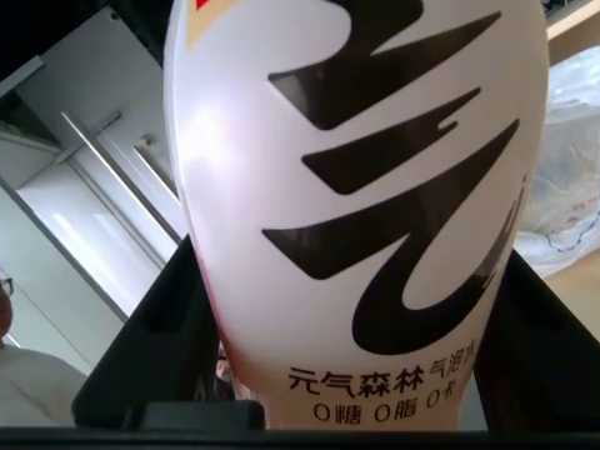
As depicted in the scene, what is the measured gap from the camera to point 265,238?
63 millimetres

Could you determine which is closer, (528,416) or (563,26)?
(528,416)

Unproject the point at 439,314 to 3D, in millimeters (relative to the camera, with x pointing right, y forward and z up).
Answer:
(24, 70, -16)

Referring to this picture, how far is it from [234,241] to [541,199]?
574mm

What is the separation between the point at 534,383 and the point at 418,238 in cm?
3.4

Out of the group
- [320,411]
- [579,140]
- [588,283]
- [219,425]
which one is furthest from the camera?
[579,140]

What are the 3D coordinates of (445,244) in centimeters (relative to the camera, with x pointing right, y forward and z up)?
(2.3, 6.4, -0.3)

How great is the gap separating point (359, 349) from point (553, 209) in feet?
1.74

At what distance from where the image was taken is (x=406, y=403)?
78mm

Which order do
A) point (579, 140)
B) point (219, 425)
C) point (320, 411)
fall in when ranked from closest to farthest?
point (219, 425), point (320, 411), point (579, 140)

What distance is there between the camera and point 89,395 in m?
0.07

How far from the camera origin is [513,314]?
0.268ft

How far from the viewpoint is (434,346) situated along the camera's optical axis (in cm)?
7.3

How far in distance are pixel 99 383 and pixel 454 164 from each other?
2.62 inches

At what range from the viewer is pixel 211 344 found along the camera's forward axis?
0.09 m

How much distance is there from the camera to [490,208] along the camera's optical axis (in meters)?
0.06

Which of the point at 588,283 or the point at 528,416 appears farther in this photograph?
the point at 588,283

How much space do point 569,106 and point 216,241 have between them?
57.4 centimetres

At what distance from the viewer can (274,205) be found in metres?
0.06

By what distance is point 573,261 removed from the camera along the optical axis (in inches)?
14.98

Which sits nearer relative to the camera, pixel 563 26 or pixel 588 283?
pixel 588 283

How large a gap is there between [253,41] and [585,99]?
1.864 feet

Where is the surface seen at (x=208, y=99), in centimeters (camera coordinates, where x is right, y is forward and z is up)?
(-1.3, 5.8, 1.8)
